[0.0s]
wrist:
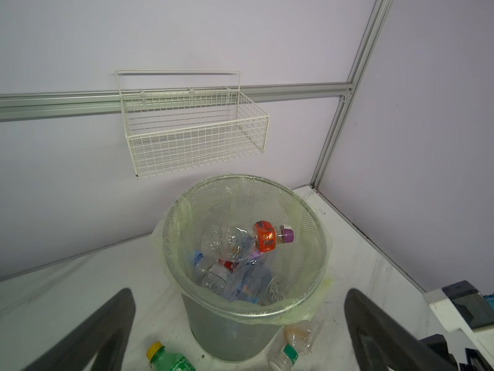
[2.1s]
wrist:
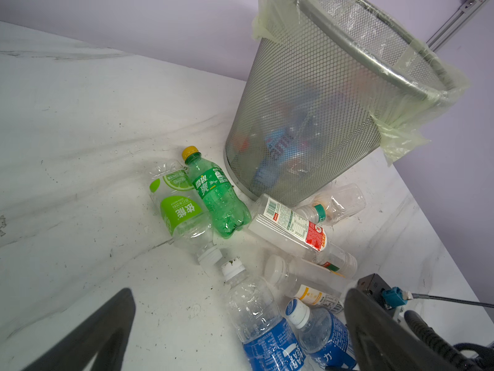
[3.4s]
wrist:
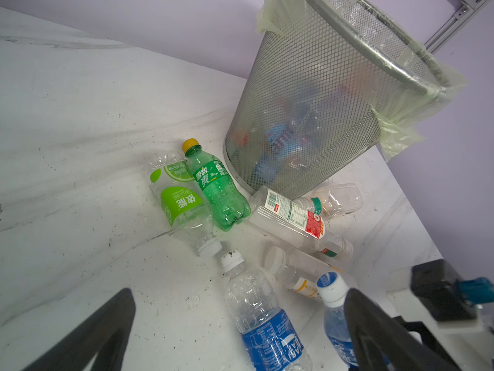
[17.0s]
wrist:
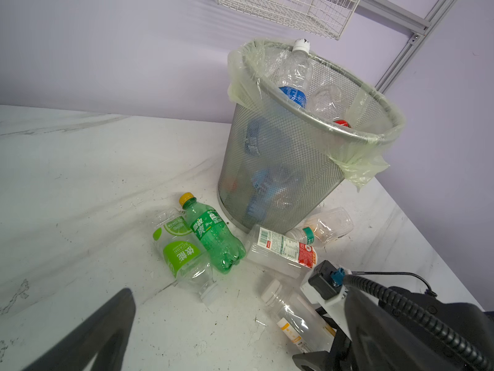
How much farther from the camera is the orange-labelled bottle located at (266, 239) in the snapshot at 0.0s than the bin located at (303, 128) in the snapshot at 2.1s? 11.8 cm
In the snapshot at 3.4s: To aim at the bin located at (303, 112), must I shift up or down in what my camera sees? up
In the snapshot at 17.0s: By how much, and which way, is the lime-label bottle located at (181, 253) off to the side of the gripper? left 9.0 cm
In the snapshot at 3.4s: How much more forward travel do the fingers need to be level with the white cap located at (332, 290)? approximately 10.0 cm
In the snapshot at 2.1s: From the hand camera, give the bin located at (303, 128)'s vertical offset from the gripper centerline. up 2.4 cm
